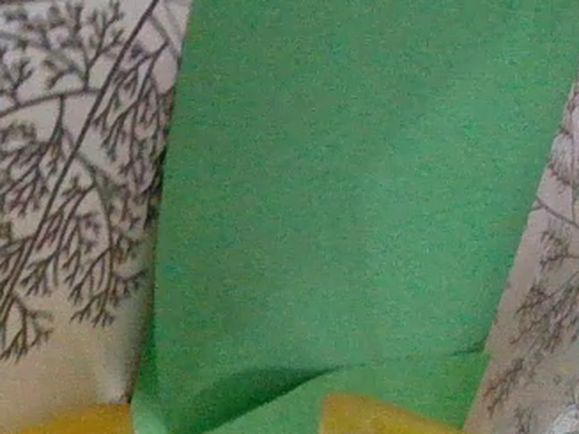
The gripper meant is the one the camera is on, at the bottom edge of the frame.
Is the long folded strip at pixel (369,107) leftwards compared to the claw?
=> no
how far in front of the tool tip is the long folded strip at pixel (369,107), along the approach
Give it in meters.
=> 0.037
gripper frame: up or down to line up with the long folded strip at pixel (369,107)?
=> up
